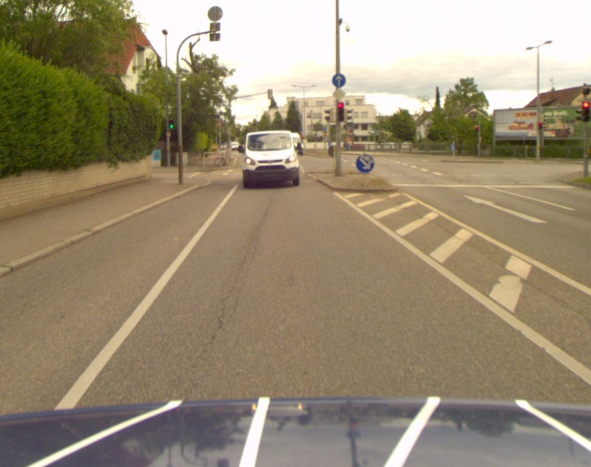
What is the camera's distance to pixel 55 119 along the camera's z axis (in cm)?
1037

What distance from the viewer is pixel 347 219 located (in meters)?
9.49

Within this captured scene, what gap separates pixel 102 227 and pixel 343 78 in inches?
529

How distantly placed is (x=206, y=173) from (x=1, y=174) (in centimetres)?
1769

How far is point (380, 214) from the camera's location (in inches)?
401

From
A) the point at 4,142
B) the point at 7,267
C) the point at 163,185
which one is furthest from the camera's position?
the point at 163,185

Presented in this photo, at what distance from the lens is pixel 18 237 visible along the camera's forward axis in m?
8.66

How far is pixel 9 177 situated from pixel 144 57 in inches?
1187

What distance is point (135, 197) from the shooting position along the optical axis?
14.9m

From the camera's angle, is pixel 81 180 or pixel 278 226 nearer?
pixel 278 226

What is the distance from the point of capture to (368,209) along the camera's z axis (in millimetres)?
10798

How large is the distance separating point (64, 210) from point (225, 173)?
1440 cm

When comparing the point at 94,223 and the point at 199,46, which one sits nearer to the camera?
the point at 94,223

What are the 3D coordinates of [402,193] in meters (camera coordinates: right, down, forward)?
(2.81, -1.12, 13.73)

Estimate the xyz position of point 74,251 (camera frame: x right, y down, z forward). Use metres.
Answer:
(-3.61, 0.28, 8.05)

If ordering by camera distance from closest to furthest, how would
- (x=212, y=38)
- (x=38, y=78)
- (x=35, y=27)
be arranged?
(x=38, y=78) → (x=35, y=27) → (x=212, y=38)

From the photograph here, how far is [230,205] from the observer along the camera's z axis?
44.0 feet

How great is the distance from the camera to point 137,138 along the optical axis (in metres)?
17.3

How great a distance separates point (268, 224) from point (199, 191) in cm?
856

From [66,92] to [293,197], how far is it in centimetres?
610

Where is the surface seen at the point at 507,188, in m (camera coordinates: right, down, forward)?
(6.19, -1.41, 15.25)

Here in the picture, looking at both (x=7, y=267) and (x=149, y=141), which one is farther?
(x=149, y=141)

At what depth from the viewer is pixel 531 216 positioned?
10152 mm
